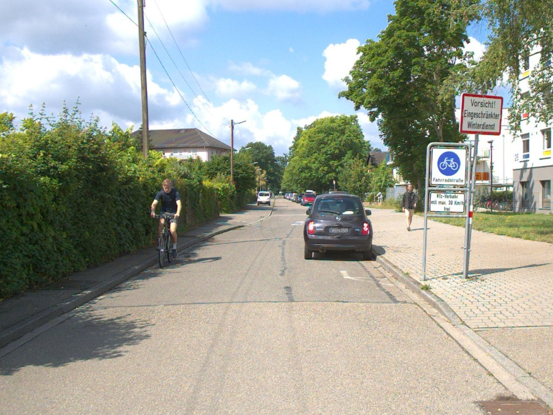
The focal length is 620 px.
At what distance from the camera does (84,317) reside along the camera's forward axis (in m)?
7.94

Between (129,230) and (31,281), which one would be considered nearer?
(31,281)

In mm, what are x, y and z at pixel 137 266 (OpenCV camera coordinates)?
(-2892, 1172, 13077)

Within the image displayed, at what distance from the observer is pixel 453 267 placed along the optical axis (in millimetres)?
11271

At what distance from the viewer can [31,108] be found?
36.7 ft

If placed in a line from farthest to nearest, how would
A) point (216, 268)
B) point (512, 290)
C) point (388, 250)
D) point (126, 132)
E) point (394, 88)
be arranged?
point (394, 88)
point (126, 132)
point (388, 250)
point (216, 268)
point (512, 290)

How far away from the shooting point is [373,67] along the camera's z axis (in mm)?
36058

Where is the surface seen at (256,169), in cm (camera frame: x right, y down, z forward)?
(-199, -361, 6113)

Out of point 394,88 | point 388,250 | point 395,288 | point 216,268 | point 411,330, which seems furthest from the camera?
point 394,88

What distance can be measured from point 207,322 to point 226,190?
40946mm

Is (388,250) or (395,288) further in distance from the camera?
(388,250)

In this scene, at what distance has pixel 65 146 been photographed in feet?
39.2

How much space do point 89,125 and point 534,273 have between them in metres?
9.06

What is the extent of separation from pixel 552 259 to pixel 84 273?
9.04 meters

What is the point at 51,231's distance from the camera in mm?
10398

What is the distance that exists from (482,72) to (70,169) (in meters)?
10.7

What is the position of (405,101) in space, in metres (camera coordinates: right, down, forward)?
(7.81, -6.15, 37.01)

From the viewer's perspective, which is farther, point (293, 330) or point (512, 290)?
point (512, 290)

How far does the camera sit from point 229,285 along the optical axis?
1045 cm

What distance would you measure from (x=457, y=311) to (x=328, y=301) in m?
1.78

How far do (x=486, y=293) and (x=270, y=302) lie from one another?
3008mm

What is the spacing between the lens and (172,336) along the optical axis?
22.1 feet

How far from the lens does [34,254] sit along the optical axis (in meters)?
9.73
